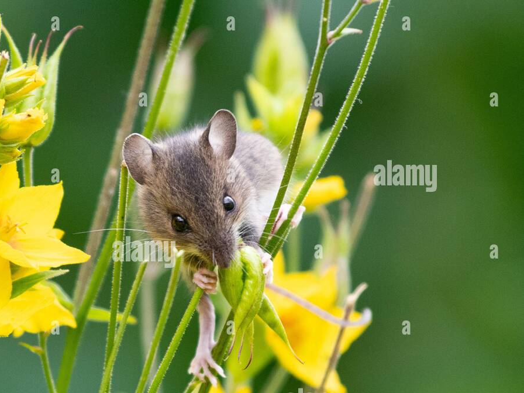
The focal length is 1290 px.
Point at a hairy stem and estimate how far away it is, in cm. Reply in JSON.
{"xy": [102, 385], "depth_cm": 24.2}
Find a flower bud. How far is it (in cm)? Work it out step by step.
Position in the image: (281, 55)
Opposite edges: (278, 10), (283, 93)
Size in the image = √((283 - 278)² + (93 - 10)²) = 83 px
Real size ≈ 2.3 cm
Depth = focal length × real size / size in the image = 1290 × 2.3 / 83 = 35.7 cm
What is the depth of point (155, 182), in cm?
34.9
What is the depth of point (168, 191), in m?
0.345
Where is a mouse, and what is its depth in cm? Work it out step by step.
Position in the image: (207, 204)
Opposite edges: (209, 120), (216, 382)
Size in the image = √((216 - 209)² + (382 - 120)²) = 262 px
Real size ≈ 7.0 cm
Depth = focal length × real size / size in the image = 1290 × 7.0 / 262 = 34.5 cm
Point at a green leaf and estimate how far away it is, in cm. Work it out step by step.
Position in the image: (48, 93)
Opposite edges: (34, 146), (71, 29)
Size in the image = √((71 - 34)² + (146 - 29)²) = 123 px
Real size ≈ 2.5 cm
Depth = focal length × real size / size in the image = 1290 × 2.5 / 123 = 26.2 cm
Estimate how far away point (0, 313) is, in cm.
23.5
